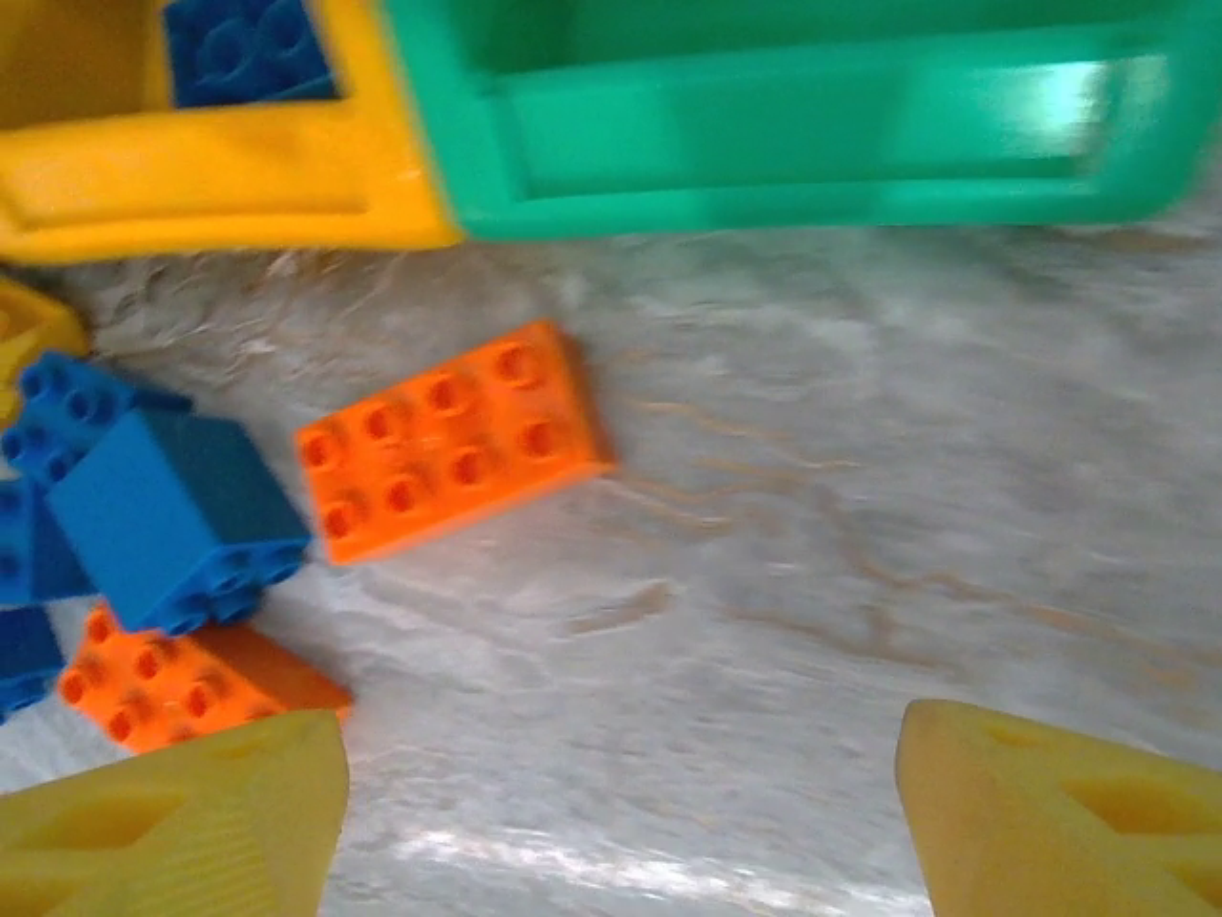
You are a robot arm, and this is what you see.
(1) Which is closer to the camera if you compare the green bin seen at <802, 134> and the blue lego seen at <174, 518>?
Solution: It looks like the green bin is nearer.
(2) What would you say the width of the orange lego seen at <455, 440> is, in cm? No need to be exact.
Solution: Something like 3 cm.
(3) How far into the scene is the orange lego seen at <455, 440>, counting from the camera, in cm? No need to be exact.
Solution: The camera is 15 cm from the orange lego seen at <455, 440>.
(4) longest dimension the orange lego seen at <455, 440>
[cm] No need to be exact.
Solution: Maybe 6 cm.
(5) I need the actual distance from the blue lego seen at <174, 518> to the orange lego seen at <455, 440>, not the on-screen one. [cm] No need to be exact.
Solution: They're about 6 cm apart.
